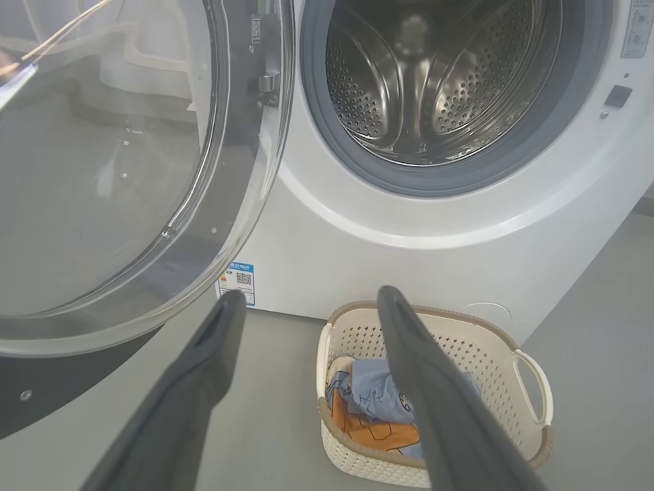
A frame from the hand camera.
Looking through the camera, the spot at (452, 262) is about 51.0 cm away.
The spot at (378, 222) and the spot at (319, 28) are 26.0 cm apart.
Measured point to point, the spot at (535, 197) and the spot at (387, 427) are 36.1 cm apart.
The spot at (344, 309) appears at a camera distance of 49.5 cm.
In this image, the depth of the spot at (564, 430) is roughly 53.6 cm.
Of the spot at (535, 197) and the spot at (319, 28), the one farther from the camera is the spot at (535, 197).
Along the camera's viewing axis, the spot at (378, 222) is 49.6 cm out.
